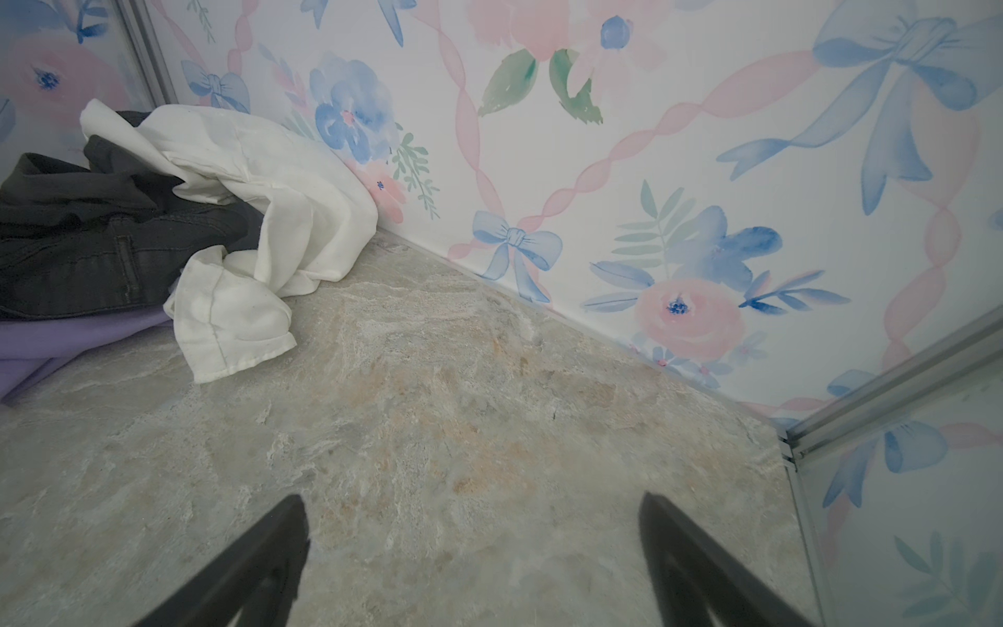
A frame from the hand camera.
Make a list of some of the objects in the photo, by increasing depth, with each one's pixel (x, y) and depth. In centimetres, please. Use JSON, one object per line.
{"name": "white cloth garment", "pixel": [229, 315], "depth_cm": 35.2}
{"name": "black denim pants", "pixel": [114, 234], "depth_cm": 35.3}

